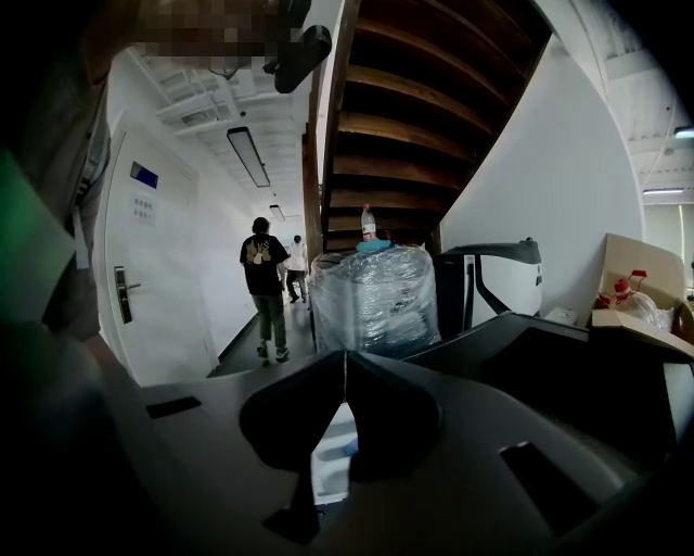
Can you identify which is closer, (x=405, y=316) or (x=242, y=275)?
(x=405, y=316)

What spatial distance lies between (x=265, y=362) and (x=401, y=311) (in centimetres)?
175.8

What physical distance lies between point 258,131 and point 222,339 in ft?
8.42

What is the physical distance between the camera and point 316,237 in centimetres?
147.5

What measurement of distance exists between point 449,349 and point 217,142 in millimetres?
2745

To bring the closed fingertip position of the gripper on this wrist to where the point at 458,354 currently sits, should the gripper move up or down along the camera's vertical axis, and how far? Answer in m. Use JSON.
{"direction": "down", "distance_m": 0.112}

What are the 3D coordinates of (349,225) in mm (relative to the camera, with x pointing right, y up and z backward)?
(24, 454, -1510)

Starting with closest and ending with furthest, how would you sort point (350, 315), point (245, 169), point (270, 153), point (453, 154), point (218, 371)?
1. point (350, 315)
2. point (453, 154)
3. point (218, 371)
4. point (270, 153)
5. point (245, 169)

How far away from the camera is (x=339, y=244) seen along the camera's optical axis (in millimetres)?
1733

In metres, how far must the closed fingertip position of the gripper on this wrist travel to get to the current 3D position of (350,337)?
0.53

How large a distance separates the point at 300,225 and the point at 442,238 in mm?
3655

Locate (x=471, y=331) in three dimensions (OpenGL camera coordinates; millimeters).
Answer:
(317, -149, -349)

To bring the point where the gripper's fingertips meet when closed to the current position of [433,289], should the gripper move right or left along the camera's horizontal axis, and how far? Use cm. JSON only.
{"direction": "right", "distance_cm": 38.5}

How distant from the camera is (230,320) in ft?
6.66

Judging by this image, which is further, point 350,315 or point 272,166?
point 272,166

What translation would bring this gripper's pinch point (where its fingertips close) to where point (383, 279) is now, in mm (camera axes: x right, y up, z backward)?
(137, 31, -474)

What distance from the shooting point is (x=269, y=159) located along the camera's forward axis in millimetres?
2003

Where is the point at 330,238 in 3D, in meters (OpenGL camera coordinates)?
(-0.177, 0.367, -1.682)

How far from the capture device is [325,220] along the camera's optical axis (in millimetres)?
1350

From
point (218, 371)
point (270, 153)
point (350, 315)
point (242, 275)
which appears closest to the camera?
point (350, 315)

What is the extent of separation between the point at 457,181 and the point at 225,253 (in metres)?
2.95

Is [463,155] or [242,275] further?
[242,275]

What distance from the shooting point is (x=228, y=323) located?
77.05 inches

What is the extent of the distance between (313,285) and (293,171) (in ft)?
8.36

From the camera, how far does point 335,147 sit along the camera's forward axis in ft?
2.67

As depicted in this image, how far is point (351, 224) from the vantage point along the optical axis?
59.58 inches

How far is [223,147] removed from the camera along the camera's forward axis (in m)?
1.49
